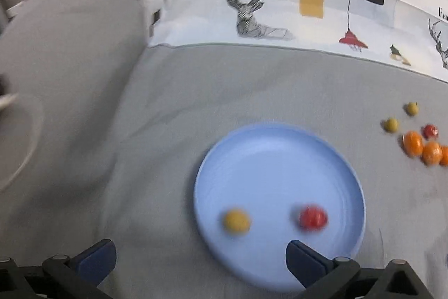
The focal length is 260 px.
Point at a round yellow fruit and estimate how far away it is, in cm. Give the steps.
Pixel: (236, 221)
Edges: (222, 221), (251, 221)
Span in the image = 251 - 222 = 29 px
True span ≈ 3.0 cm
Distance = focal length · true span / span in the image = 260 · 3.0 / 29 = 26.9 cm
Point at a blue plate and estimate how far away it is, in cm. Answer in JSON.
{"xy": [267, 170], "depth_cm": 31.1}
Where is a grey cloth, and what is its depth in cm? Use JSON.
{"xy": [65, 54], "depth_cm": 22.4}
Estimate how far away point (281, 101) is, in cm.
37.7
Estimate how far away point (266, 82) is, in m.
0.399
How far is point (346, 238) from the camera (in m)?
0.257
